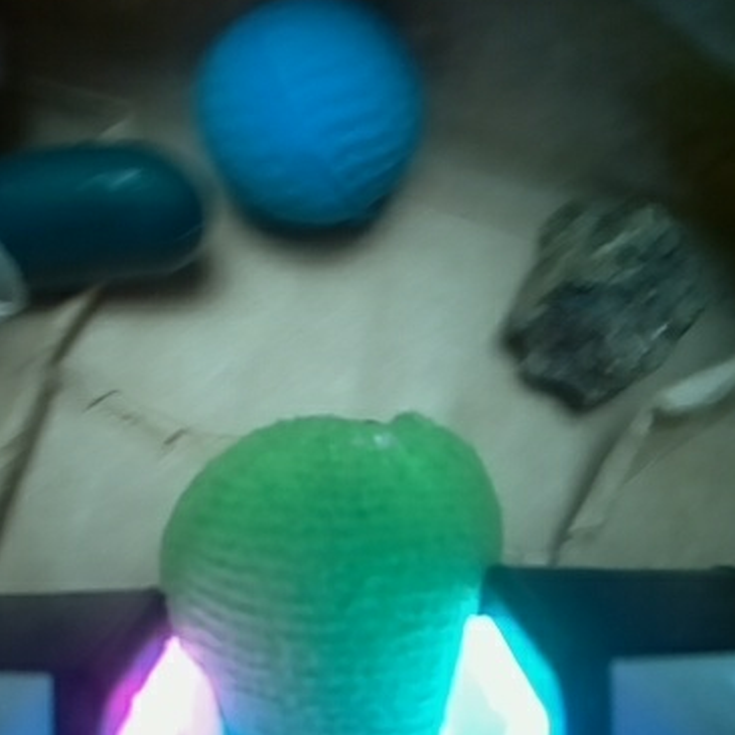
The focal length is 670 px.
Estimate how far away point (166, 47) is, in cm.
13.9
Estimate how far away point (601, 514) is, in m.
0.13
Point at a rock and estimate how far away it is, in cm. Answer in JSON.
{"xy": [613, 292], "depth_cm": 11.6}
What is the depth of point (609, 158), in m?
0.14
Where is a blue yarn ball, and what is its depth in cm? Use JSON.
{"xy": [309, 97], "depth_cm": 10.9}
